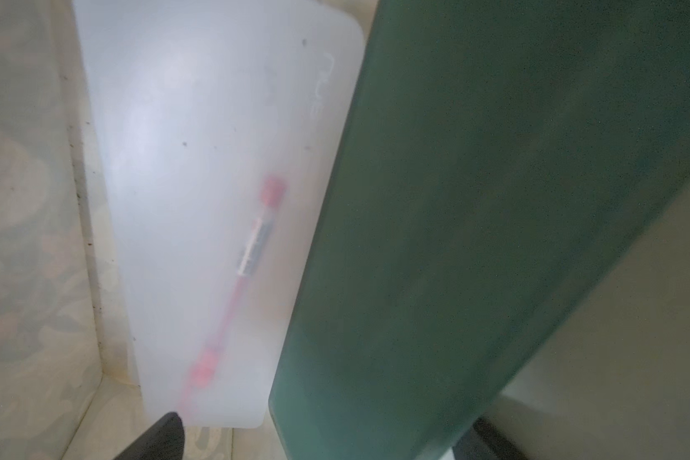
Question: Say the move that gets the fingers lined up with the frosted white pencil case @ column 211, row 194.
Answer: left: 41 mm, then up: 62 mm

